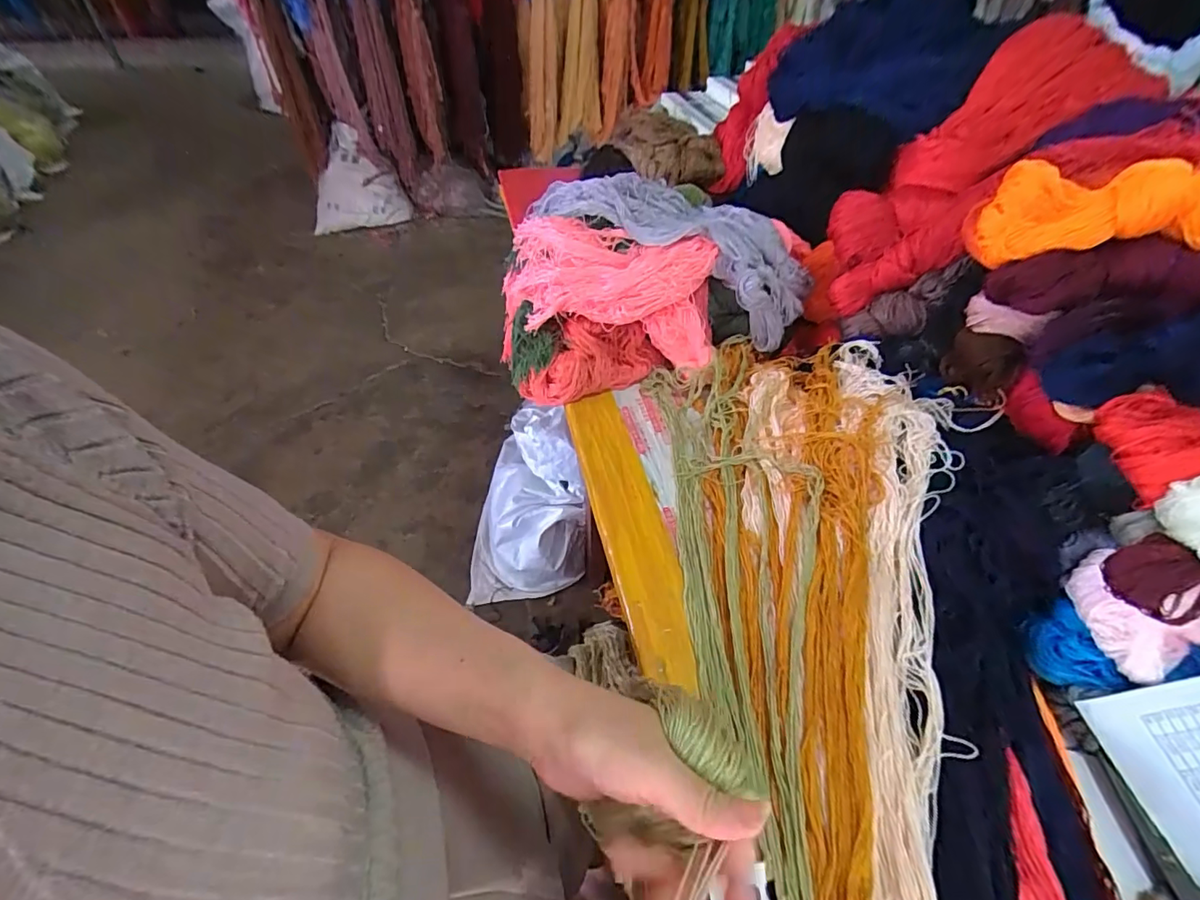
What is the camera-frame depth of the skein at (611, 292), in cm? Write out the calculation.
Edge pixels: (503, 278), (706, 308)
Physical size parallel to the image plane ~ 26.6 cm
Size in the image = sqrt((706 - 503)**2 + (308 - 278)**2) = 205 px
Focal length ~ 520 px
Distance from the camera = focal length * physical size / size in the image = 520 * 26.6 / 205 = 67.5 cm
